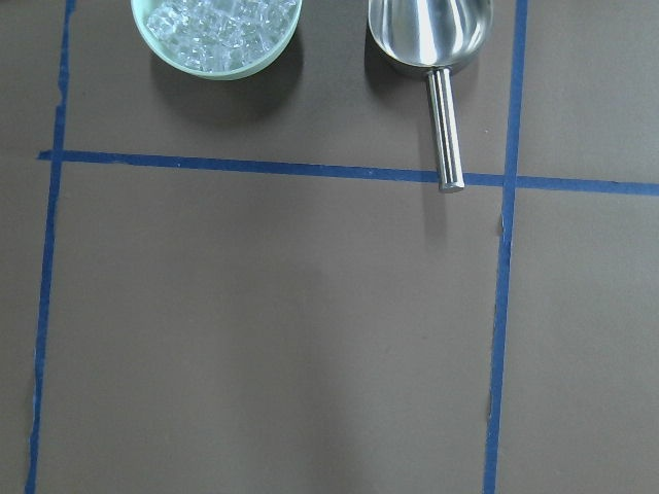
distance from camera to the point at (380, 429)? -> Around 40.7 cm
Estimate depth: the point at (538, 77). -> Around 40.5 cm
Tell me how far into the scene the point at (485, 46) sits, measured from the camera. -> Around 40.8 cm
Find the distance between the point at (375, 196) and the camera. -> Around 41.1 cm
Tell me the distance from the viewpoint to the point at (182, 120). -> Around 42.2 cm
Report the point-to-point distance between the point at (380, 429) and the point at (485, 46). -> Around 34.1 cm
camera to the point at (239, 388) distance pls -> Around 41.5 cm
